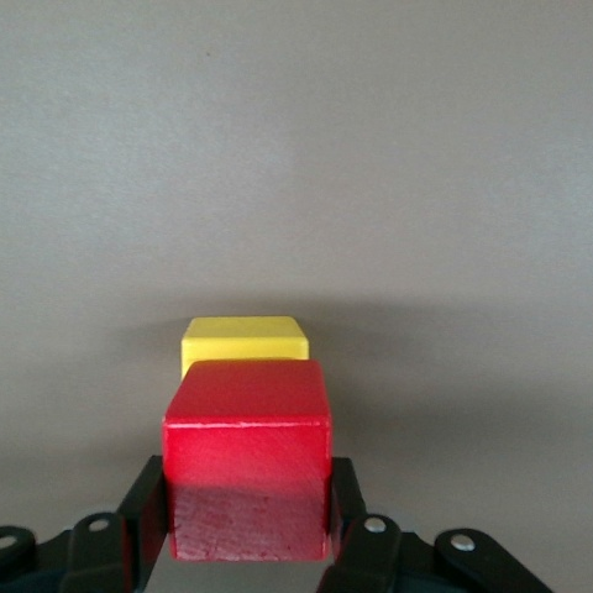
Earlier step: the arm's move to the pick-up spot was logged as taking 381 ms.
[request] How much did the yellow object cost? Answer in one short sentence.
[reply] I can't tell its price from the photo.
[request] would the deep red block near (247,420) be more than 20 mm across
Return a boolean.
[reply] True
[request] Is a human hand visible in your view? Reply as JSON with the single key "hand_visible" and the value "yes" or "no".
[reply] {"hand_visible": "no"}
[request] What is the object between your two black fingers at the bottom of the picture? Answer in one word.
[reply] Block
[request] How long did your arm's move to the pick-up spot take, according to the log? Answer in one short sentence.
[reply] The move took 381 ms.
